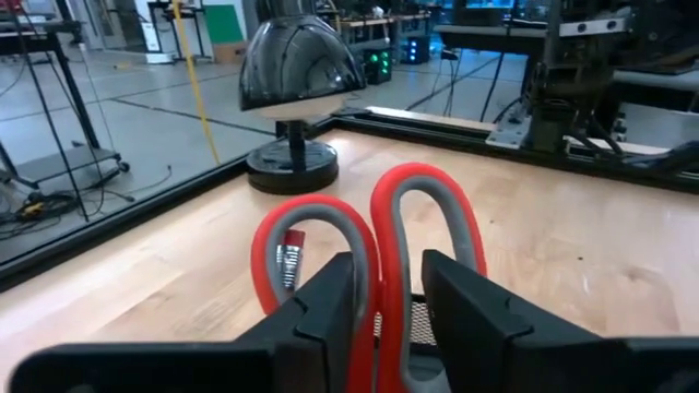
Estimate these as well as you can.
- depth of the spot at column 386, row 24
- Roughly 4697 millimeters from the viewpoint.
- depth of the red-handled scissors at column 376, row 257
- Roughly 109 millimeters from the viewpoint.
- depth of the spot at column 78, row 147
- Roughly 2571 millimeters from the viewpoint.
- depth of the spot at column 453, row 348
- Roughly 81 millimeters from the viewpoint.
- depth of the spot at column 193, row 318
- Roughly 273 millimeters from the viewpoint.
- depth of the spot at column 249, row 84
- Roughly 321 millimeters from the viewpoint.
